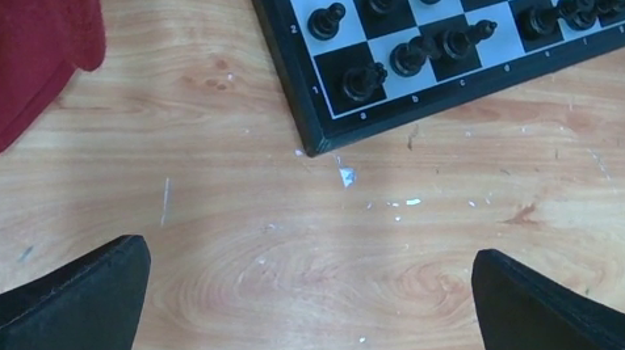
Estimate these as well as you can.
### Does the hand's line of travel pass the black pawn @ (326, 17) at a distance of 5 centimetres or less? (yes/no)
Yes.

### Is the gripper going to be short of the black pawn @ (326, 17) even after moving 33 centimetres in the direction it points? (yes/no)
No.

